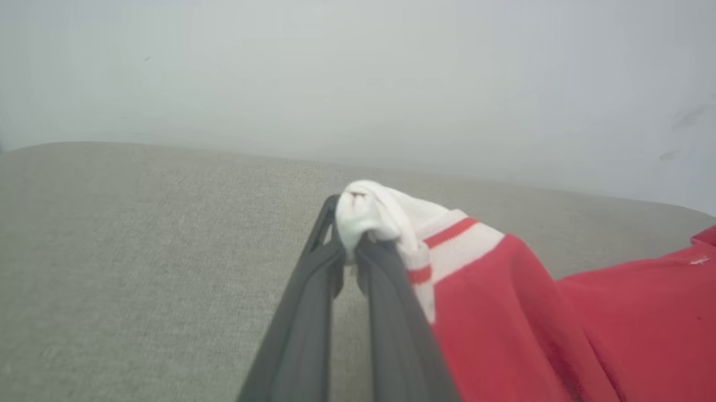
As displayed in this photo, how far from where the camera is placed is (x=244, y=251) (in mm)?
256

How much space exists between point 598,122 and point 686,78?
17.7 cm

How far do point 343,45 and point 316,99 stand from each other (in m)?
0.102

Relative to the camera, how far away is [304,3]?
0.441 meters

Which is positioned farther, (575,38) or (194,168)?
(575,38)

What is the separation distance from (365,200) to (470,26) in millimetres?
507

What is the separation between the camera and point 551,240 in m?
0.336

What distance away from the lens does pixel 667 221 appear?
1.402ft

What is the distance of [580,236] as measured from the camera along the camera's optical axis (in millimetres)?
353

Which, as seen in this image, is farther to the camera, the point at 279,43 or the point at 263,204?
the point at 279,43

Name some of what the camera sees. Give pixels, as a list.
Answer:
- sleeve (388, 217)

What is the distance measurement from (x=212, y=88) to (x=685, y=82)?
886 mm

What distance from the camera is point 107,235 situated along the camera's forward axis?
9.71 inches

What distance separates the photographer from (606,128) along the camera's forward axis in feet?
1.954

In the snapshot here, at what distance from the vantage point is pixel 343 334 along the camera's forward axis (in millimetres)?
215

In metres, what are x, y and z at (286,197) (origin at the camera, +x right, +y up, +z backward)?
(-0.076, 0.004, -0.323)

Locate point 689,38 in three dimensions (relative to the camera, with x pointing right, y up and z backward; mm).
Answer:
(596, 290, -492)
